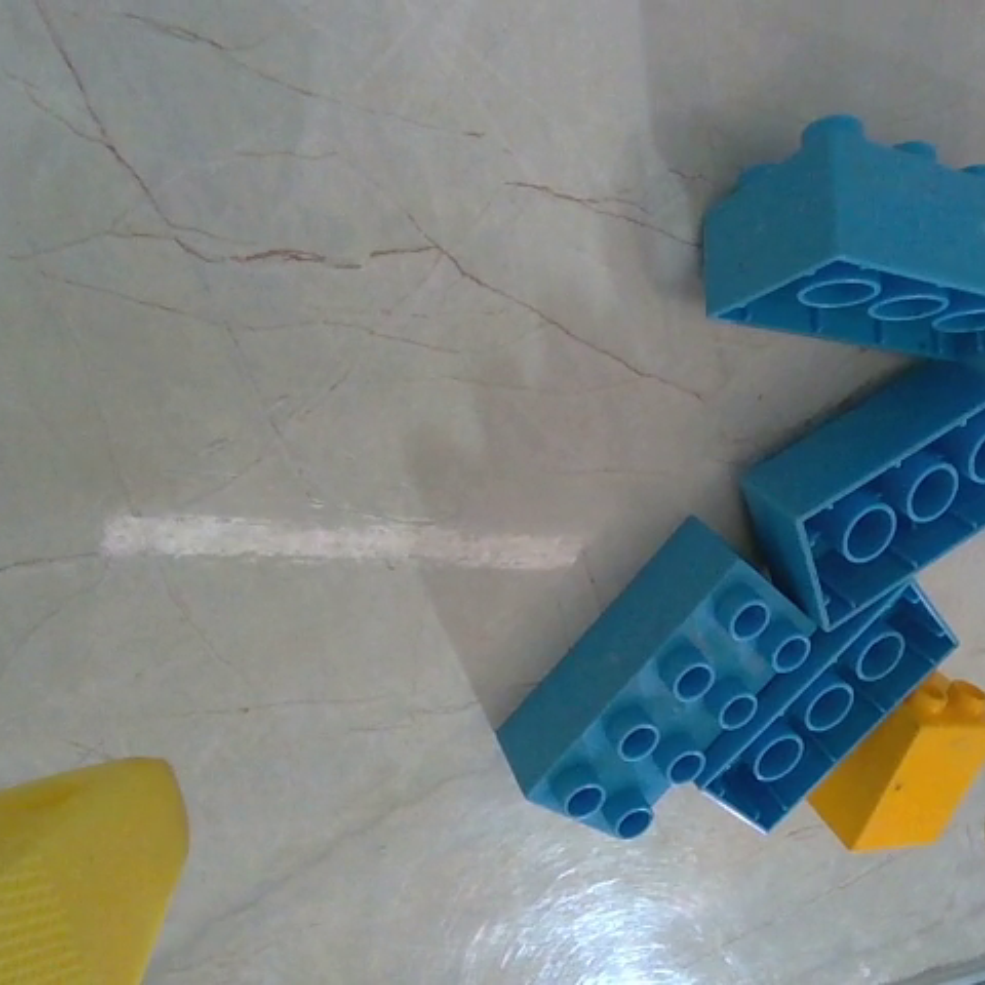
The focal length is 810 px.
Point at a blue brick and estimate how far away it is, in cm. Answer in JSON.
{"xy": [821, 719], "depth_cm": 18.1}
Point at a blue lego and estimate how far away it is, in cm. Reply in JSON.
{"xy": [858, 241], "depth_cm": 11.3}
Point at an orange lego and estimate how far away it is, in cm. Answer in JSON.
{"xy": [893, 795], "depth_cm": 18.8}
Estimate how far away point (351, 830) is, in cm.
16.9
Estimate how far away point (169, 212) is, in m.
0.108
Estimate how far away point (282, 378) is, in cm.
12.4
